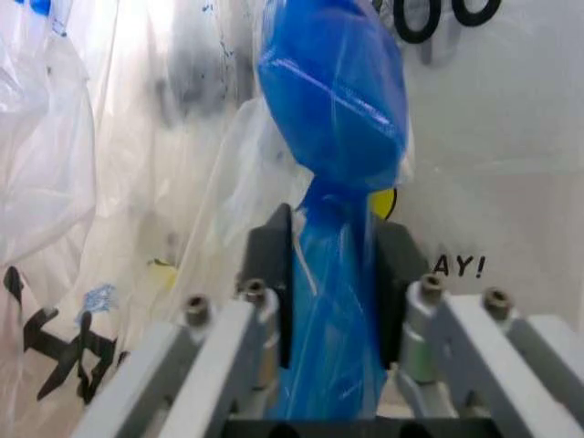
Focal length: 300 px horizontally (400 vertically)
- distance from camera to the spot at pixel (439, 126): 19 centimeters
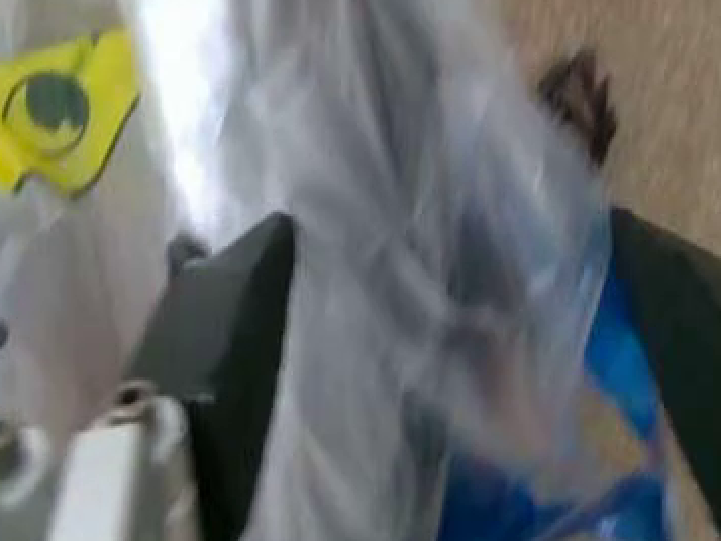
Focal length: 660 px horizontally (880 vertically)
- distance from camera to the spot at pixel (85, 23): 18 centimeters
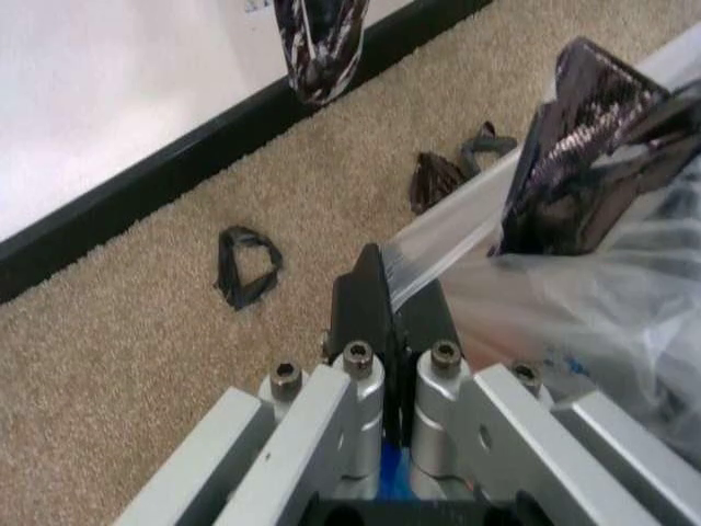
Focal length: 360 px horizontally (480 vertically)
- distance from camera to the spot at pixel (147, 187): 34 centimeters
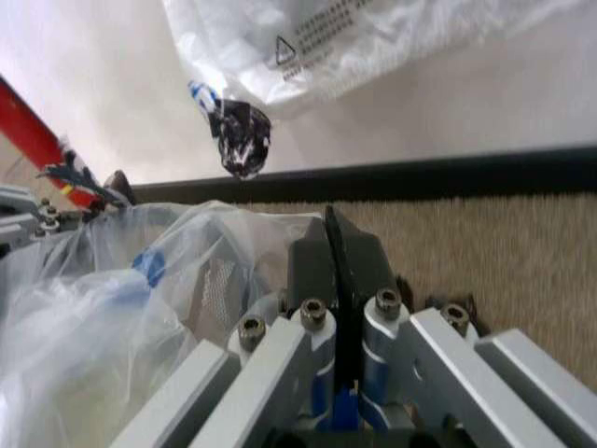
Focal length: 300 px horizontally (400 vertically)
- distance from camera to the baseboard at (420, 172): 39 centimeters
